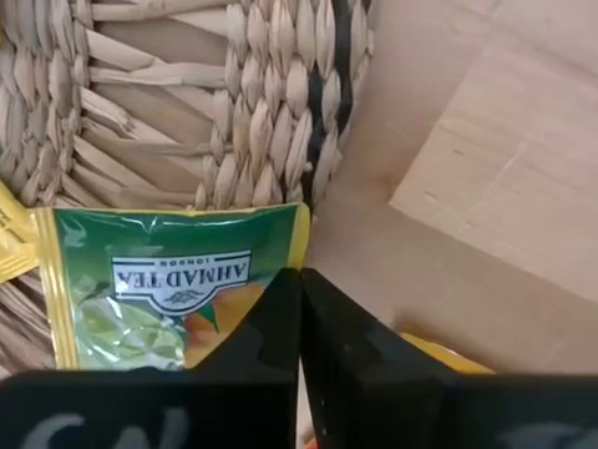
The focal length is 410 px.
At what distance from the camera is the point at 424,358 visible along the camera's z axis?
2.54 inches

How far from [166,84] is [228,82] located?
15mm

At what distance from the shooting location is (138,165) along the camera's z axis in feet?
0.330

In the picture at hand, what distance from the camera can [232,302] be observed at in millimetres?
103

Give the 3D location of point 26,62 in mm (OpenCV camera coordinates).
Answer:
(-64, -38, 89)

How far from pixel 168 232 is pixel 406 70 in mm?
67

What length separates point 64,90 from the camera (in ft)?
0.303

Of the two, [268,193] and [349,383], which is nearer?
[349,383]

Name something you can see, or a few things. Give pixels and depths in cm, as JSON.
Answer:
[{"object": "green sachet", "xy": [153, 293], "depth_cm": 9.9}]

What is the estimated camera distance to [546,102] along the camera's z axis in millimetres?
98

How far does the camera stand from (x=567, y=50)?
9.4 centimetres

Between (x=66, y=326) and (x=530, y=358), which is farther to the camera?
(x=530, y=358)

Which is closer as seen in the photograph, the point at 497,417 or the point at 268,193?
the point at 497,417

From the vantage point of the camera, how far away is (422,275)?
0.115 meters

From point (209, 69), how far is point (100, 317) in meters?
0.068

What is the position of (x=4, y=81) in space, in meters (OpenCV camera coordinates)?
(-0.071, -0.035, 0.091)

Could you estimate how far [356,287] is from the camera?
0.116m

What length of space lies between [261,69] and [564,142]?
0.242ft
